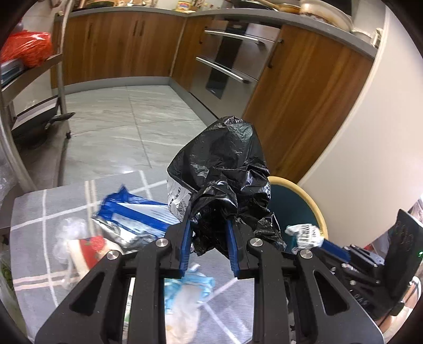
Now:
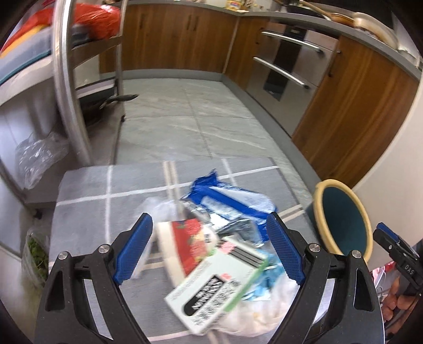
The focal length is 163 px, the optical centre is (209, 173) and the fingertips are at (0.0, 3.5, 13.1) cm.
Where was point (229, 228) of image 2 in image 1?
[136, 242]
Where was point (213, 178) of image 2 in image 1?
[123, 194]
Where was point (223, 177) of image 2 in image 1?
[138, 190]
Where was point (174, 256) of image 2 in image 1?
[83, 271]
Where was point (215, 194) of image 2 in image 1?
[123, 209]
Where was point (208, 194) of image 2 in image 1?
[117, 210]
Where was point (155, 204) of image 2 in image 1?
[69, 223]
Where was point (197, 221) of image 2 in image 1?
[102, 238]
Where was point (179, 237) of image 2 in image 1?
[87, 253]
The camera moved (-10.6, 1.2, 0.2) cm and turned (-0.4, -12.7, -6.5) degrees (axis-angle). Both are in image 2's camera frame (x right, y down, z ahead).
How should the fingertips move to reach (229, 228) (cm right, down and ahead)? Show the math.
In image 1: (136, 242)
Lens distortion: too large to triangulate
Depth ≈ 23.6 cm
Right of the camera ≈ 3.1 cm
Down from the camera ≈ 8.4 cm
Offset = (right, down, depth) − fingertips = (3.1, 8.4, 23.6) − (0.0, 3.5, 13.1) = (3.1, 4.9, 10.5) cm
Between the fingers? no
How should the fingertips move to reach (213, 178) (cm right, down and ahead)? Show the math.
In image 1: (123, 194)
Lens distortion: too large to triangulate
Depth ≈ 28.6 cm
Right of the camera = (x − centre x) × depth / focal length = (213 − 209) × 28.6 / 163 = 0.7 cm
Down from the camera = (y − centre y) × depth / focal length = (178 − 173) × 28.6 / 163 = 0.9 cm
Offset = (right, down, depth) − fingertips = (0.7, 0.9, 28.6) − (0.0, 3.5, 13.1) = (0.7, -2.6, 15.5) cm
Between the fingers? no
